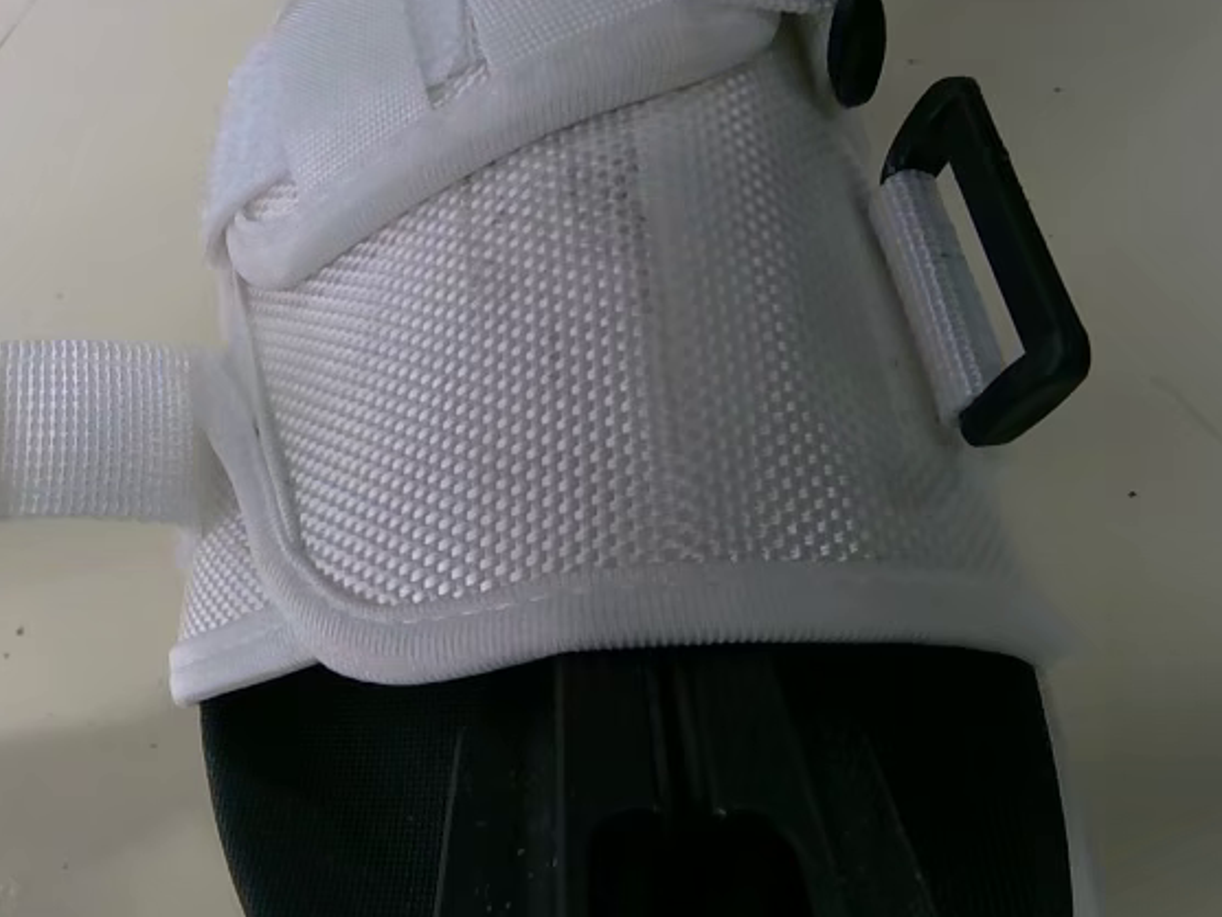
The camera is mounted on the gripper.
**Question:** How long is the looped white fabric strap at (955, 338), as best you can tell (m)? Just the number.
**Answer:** 0.025

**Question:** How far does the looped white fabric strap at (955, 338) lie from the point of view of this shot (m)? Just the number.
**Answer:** 0.086

